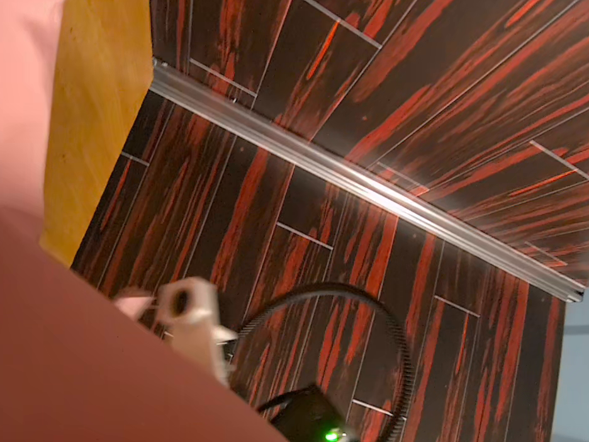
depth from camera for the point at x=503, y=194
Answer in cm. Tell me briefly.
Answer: From where the picture was taken, the point at x=503, y=194 is about 68.8cm away.
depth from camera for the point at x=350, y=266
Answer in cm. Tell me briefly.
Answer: From where the picture was taken, the point at x=350, y=266 is about 76.7cm away.
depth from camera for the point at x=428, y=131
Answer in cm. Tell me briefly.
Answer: From where the picture was taken, the point at x=428, y=131 is about 61.8cm away.
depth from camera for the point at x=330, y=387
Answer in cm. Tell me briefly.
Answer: From where the picture was taken, the point at x=330, y=387 is about 69.9cm away.
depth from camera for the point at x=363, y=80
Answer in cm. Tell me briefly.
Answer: From where the picture was taken, the point at x=363, y=80 is about 57.9cm away.
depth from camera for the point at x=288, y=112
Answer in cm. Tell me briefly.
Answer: From where the picture was taken, the point at x=288, y=112 is about 70.8cm away.
